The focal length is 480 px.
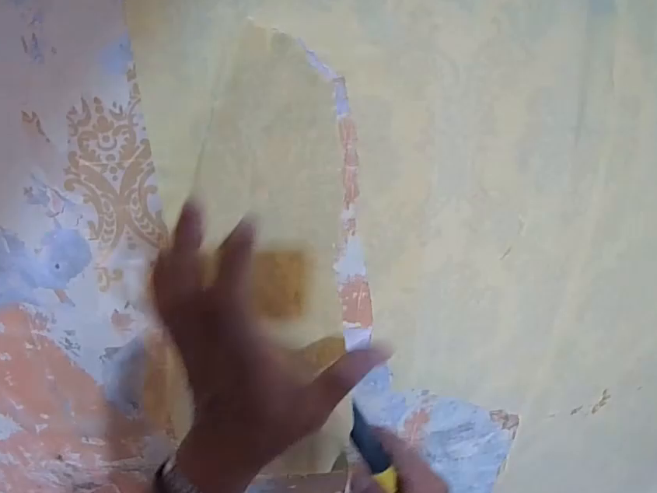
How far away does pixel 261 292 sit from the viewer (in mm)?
353

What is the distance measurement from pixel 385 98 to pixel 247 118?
115 millimetres

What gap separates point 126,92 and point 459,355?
0.463 metres

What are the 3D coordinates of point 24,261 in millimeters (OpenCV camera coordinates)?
(-284, 12, 384)

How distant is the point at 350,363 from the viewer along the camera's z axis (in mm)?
276

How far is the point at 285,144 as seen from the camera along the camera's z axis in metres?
0.326

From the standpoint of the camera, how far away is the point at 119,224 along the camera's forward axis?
38.2 centimetres

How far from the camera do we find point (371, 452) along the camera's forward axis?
38.6cm

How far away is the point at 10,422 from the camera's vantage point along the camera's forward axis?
50.4 centimetres

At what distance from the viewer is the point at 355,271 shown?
0.460 metres

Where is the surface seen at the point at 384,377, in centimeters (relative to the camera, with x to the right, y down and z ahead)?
(6.9, 15.3, 55.0)

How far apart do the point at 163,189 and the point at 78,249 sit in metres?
0.105

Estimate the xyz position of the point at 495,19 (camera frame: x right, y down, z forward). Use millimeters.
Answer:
(144, -187, 349)

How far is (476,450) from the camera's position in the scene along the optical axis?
2.259 ft

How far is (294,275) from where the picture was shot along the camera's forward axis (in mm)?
340

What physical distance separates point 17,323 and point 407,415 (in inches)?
19.28
